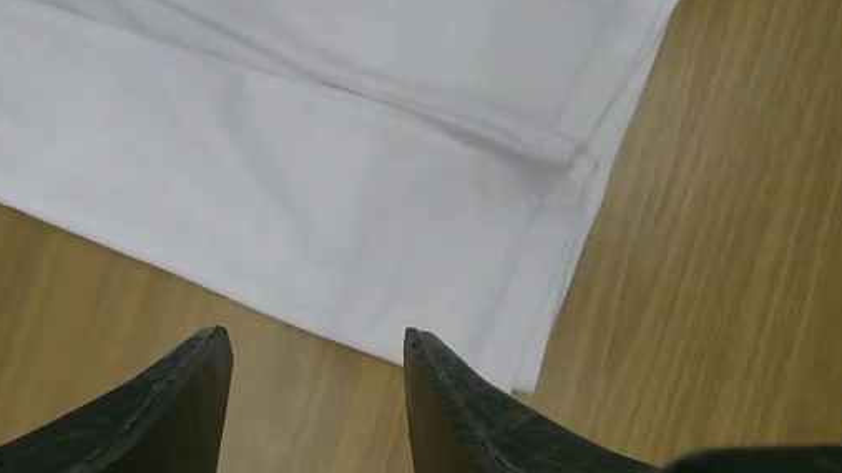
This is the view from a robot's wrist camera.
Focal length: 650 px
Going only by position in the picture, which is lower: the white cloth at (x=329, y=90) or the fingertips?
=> The fingertips.
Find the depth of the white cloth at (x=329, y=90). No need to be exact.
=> 31 cm.
